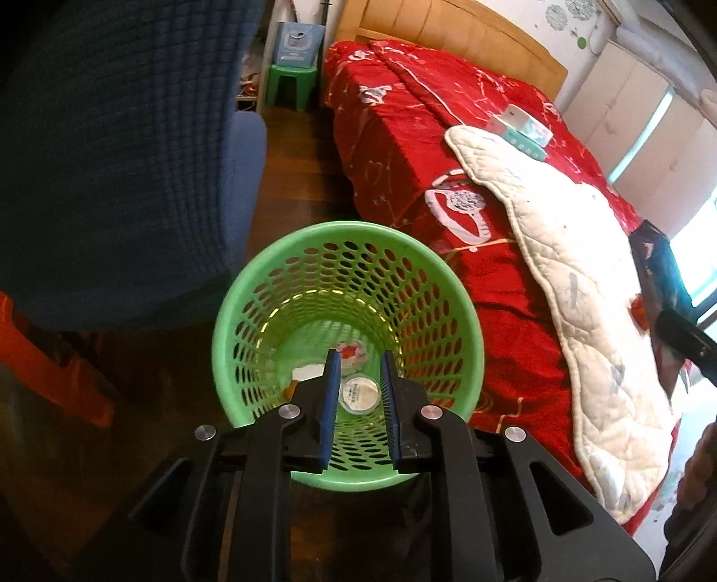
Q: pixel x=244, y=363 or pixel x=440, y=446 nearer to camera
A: Pixel x=440, y=446.
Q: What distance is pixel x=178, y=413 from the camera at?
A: 51.4 centimetres.
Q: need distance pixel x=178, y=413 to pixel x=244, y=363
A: 46.4 centimetres.
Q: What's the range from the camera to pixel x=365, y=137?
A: 66.0 centimetres.
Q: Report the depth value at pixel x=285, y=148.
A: 111.3 centimetres.
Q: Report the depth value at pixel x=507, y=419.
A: 24.8 centimetres.
